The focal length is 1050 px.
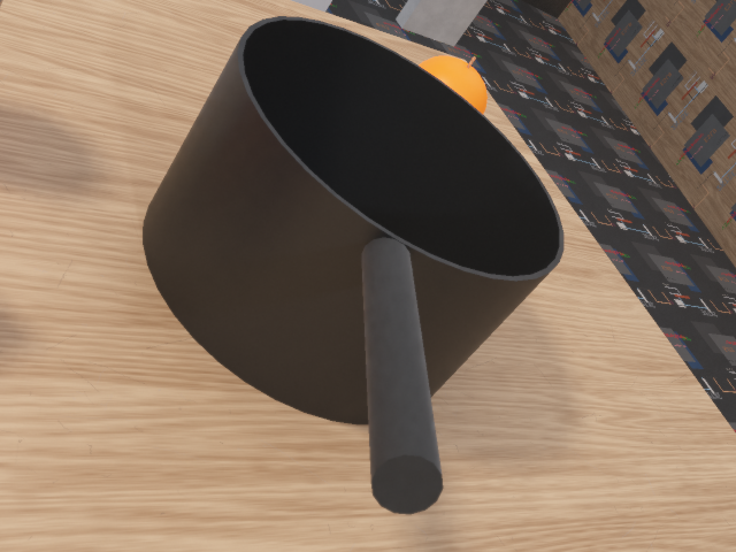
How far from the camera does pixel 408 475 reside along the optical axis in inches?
12.40

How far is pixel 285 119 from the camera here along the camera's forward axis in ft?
2.08

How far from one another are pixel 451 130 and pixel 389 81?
4.8 cm

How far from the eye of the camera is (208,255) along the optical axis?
506 millimetres

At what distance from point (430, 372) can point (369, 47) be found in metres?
0.20

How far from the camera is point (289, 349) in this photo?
1.658ft

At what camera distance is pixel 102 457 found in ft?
1.44

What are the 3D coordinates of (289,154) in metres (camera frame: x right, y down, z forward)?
(-0.035, -0.054, 0.466)

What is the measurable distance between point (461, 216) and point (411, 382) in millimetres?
304

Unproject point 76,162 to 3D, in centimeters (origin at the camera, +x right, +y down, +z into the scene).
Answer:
(-15.8, -6.2, 57.3)

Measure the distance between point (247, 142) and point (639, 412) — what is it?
376mm

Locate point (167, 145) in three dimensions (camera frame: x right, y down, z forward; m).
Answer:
(-0.121, -0.079, 0.635)

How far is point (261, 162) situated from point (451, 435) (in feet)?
0.66

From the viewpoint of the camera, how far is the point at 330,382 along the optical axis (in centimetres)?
51.6

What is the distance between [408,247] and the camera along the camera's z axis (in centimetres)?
46.5

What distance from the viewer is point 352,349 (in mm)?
502

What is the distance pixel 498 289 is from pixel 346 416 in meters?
0.11

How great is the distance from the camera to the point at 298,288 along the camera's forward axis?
0.49m
